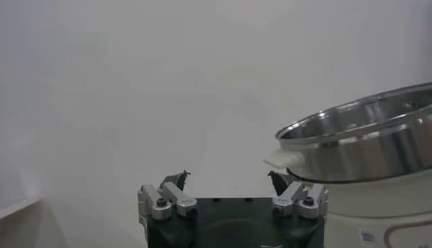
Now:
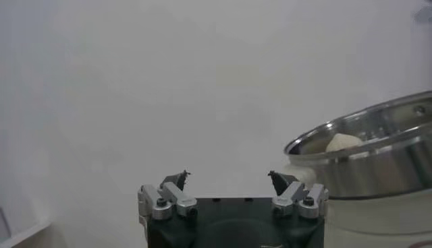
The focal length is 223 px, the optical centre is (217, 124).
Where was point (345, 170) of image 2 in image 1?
[333, 154]
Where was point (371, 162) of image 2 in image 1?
[358, 147]
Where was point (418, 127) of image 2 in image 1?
[405, 115]
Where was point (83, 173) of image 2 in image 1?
[74, 151]
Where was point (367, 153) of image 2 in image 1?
[355, 139]
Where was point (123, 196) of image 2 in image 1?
[114, 175]
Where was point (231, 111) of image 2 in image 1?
[226, 96]
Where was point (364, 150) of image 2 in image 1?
[353, 135]
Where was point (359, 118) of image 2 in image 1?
[351, 108]
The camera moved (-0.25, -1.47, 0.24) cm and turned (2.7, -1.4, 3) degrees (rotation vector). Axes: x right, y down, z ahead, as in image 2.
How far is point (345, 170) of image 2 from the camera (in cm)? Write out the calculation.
Match in image 1: (333, 154)
Lens distortion: small
Without the rotation = (333, 154) rotated by (-2.7, 1.4, -3) degrees = (343, 159)
Parallax in y = 159 - 170 = -11 px
Pixels from centre = 159 - 124 = 35 px
Depth = (focal length * move down - pixels from centre * move ahead) / parallax = (223 * (-1.47) - 35 * 0.24) / (-11) = (-327.81 - 8.4) / (-11) = -336.21 / (-11) = 30.6 cm
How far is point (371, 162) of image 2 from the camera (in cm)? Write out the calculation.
Match in image 1: (358, 147)
Lens distortion: small
Without the rotation = (358, 147) rotated by (-2.7, 1.4, -3) degrees = (368, 150)
Parallax in y = 150 - 162 = -12 px
Pixels from centre = 150 - 124 = 26 px
Depth = (focal length * move down - pixels from centre * move ahead) / parallax = (223 * (-1.47) - 26 * 0.24) / (-12) = (-327.81 - 6.24) / (-12) = -334.05 / (-12) = 27.8 cm
